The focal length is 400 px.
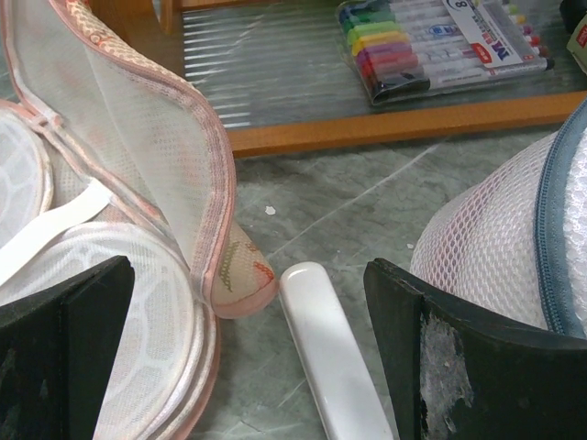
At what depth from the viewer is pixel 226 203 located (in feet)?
0.495

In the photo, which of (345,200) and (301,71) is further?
(301,71)

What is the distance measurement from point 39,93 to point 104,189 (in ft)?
0.369

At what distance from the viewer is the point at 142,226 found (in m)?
0.263

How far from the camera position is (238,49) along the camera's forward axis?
34.7 centimetres

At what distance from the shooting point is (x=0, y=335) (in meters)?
0.072

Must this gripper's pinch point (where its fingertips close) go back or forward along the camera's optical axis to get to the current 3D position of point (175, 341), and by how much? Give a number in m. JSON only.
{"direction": "forward", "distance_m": 0.068}

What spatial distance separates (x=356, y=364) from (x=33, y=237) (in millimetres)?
217

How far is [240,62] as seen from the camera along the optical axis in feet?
1.118

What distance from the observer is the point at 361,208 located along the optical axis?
28.4cm

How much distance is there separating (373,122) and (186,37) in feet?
0.629

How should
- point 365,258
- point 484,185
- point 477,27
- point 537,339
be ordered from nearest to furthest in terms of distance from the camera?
point 537,339 → point 484,185 → point 365,258 → point 477,27

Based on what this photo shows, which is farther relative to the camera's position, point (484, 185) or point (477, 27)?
point (477, 27)

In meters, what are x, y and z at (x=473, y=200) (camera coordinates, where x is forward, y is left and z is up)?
(0.205, -0.089, 0.010)

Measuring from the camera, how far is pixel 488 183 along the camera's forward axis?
0.204m

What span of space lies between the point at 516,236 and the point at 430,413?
86 millimetres

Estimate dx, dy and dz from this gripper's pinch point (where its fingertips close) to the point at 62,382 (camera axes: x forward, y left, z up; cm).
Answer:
(-5.5, 4.0, -2.2)

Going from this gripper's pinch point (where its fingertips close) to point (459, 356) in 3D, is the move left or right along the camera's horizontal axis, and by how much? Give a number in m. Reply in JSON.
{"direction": "right", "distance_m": 0.050}

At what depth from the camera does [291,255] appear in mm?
268

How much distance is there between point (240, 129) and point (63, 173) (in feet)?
0.458

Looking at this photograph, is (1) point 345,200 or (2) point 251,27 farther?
(2) point 251,27

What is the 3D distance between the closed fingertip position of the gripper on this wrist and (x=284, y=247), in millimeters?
122

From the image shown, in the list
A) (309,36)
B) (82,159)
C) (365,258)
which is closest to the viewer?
(365,258)

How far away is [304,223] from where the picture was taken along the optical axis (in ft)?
0.914

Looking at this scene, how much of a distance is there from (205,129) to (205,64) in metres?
0.222

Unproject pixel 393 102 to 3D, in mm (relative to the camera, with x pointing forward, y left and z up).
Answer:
(304, -74, 89)

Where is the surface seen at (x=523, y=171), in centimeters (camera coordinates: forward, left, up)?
(17.7, -9.8, 2.1)
